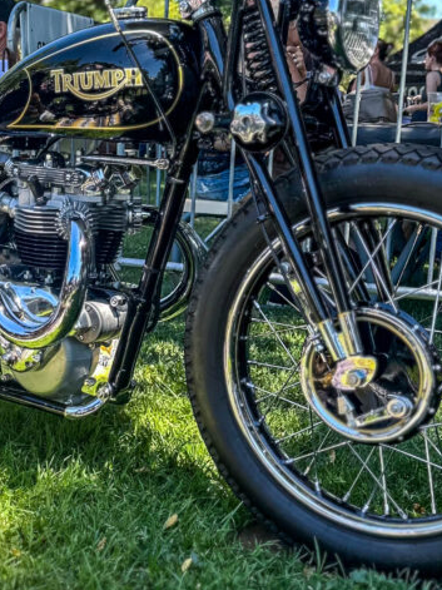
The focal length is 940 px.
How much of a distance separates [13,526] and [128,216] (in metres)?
0.94

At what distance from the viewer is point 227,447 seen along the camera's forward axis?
239cm

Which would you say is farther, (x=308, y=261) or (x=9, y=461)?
(x=9, y=461)

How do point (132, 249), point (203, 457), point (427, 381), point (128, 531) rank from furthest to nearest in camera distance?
point (132, 249), point (203, 457), point (128, 531), point (427, 381)

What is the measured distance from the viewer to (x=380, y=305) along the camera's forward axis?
2233mm

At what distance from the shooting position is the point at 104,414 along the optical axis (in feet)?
11.1

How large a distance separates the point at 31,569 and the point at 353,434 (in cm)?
85

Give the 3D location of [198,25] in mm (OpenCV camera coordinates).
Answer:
(-60, -712, 2476)

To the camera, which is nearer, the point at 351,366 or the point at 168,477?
the point at 351,366

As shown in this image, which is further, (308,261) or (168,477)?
(168,477)

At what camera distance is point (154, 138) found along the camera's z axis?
2566mm

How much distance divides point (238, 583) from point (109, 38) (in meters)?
1.46

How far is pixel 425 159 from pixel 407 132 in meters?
2.50

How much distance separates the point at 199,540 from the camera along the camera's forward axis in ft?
8.09

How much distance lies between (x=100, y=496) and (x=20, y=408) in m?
0.80

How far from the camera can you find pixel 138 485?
9.19ft

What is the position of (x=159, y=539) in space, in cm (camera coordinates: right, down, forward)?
(-16, 64, 247)

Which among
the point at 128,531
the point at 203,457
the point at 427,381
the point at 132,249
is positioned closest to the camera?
the point at 427,381

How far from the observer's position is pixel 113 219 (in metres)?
2.75

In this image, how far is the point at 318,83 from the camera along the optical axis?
240 centimetres

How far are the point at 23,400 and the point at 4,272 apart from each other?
41 cm

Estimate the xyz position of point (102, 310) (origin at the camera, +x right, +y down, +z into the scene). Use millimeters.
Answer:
(-334, 42, 2628)

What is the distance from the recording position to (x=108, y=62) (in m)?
2.55
